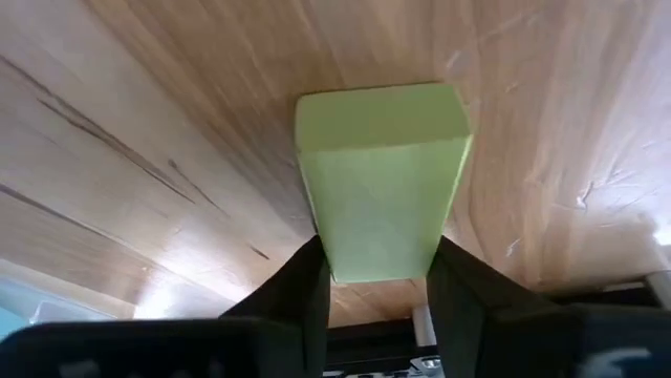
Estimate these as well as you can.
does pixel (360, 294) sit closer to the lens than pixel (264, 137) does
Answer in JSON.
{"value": false}
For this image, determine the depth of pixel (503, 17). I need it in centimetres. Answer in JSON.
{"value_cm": 5.3}
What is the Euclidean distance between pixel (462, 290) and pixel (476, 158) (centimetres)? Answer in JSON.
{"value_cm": 3.0}
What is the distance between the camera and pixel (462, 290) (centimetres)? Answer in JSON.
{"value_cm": 7.1}
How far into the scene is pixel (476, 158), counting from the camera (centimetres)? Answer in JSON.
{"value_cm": 8.0}
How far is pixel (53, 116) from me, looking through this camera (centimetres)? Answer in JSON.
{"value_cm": 6.5}
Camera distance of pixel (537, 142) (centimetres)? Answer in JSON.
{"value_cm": 7.6}
